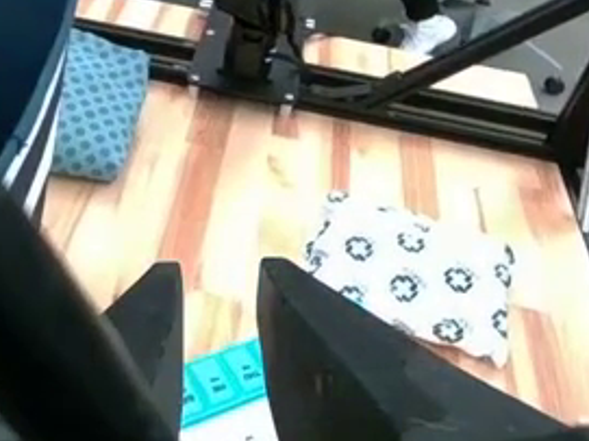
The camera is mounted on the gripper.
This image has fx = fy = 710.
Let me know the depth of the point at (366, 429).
0.068 m
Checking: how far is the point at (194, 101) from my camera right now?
0.796 m
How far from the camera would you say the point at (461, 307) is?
0.602 m
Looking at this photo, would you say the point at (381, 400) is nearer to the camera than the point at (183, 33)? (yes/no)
yes
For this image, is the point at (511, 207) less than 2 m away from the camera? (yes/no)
yes
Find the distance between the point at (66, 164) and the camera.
0.643 m
